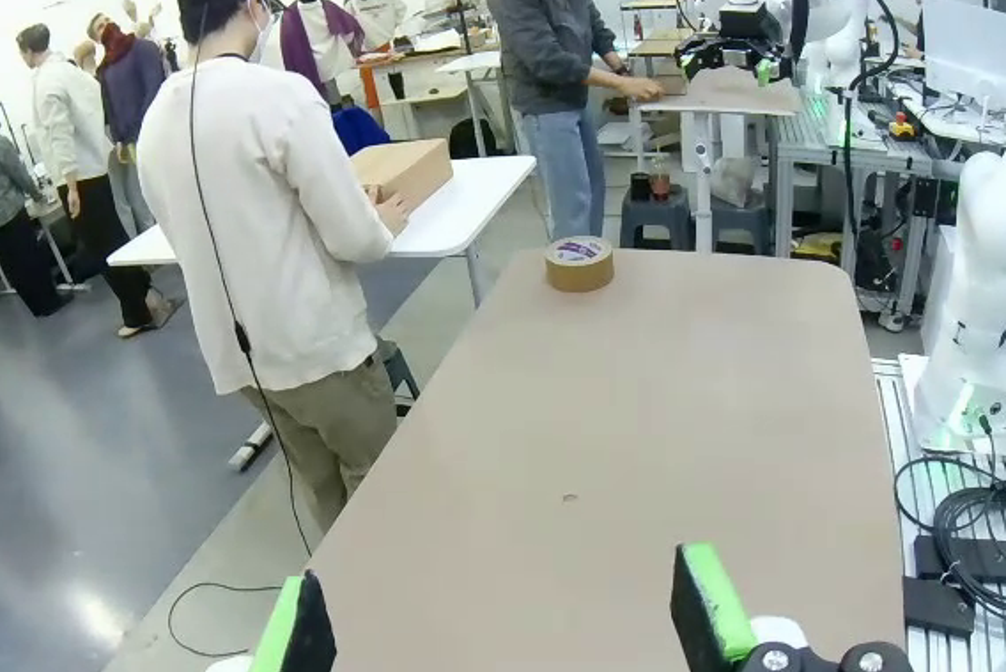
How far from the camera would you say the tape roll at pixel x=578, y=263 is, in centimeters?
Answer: It's roughly 96.7 centimeters from the lens.
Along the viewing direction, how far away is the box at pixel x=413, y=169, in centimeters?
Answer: Roughly 142.1 centimeters from the viewpoint.
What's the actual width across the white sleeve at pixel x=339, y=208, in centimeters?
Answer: About 9.3 centimeters.
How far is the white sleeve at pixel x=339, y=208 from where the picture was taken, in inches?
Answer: 37.5 inches, roughly.
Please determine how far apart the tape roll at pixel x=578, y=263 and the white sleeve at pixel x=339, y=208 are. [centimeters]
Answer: About 37.8 centimeters apart.
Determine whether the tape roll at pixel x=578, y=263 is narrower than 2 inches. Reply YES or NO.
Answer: NO.
